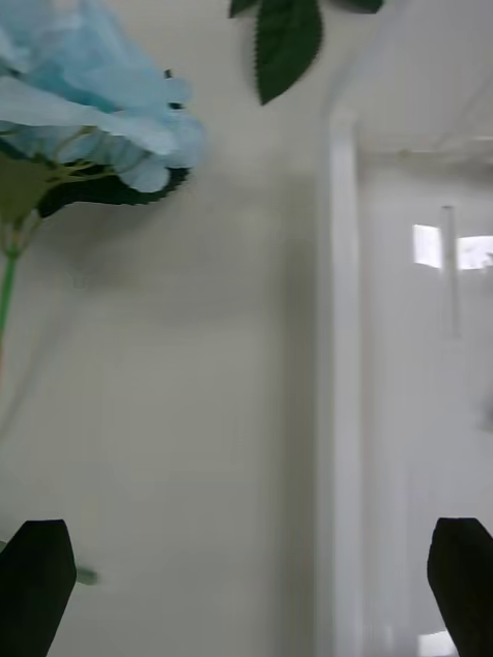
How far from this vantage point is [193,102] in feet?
0.808

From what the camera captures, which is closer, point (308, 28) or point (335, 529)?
point (335, 529)

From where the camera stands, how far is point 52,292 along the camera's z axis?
9.16 inches

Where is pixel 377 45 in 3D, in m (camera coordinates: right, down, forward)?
(0.081, -0.175, 0.250)

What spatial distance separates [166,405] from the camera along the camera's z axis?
0.224 meters

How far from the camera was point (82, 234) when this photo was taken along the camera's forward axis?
0.237 m

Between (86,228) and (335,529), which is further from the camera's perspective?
(86,228)

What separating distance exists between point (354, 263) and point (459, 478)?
124mm

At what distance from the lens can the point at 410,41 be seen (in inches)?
9.83

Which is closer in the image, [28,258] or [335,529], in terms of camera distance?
[335,529]

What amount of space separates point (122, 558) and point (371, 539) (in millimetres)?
132

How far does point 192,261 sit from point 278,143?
88 mm

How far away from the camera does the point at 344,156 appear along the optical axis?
199mm

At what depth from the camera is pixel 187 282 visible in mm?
233

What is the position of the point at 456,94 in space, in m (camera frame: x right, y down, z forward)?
(0.127, -0.141, 0.245)

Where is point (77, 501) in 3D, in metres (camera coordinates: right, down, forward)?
(-0.092, 0.094, 0.218)

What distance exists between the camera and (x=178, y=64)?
25.0 centimetres

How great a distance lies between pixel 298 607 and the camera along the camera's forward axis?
0.211m

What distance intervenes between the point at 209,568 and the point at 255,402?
9.1 cm

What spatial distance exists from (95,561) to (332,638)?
0.411 ft

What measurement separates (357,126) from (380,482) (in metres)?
0.183
